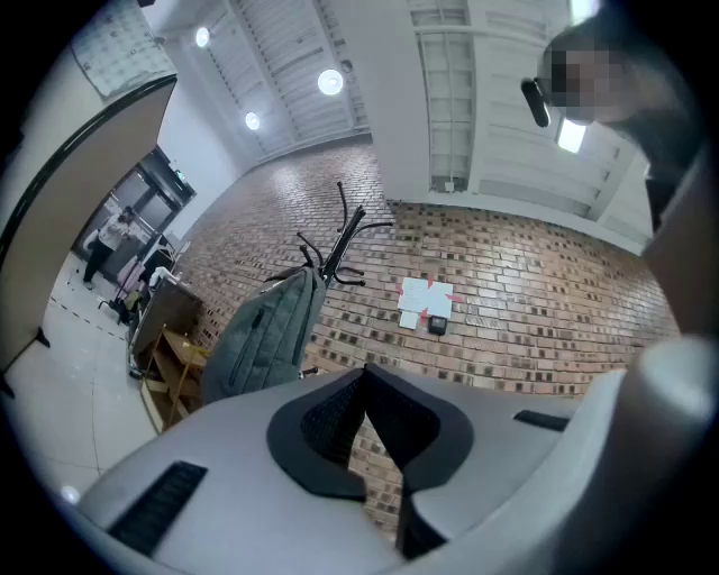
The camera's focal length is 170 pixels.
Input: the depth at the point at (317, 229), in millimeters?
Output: 1413mm
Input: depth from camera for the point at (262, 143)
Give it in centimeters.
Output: 359.4cm
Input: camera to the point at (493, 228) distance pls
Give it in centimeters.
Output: 96.9cm
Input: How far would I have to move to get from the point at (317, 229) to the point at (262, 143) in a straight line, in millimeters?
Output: 4833mm
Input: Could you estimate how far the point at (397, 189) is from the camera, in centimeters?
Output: 126.1cm
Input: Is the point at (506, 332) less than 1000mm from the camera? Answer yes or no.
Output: yes
